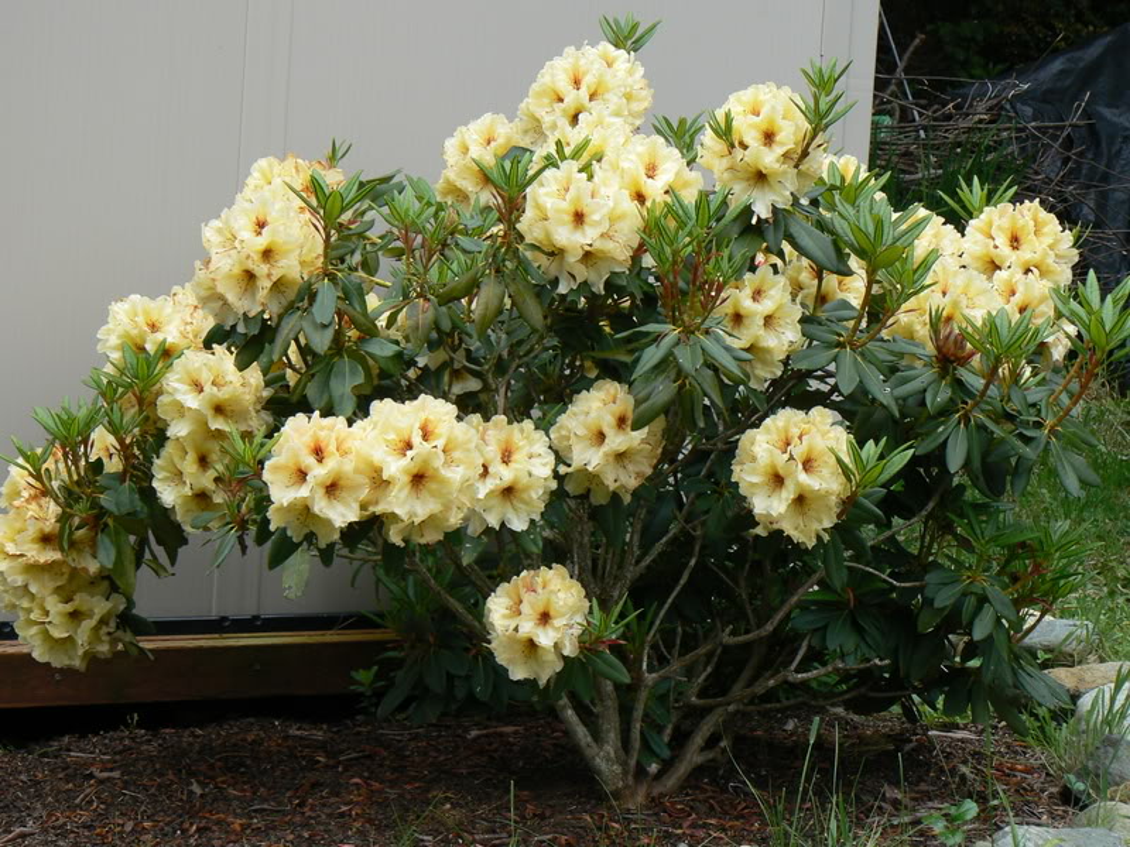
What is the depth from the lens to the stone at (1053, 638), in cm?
380.1
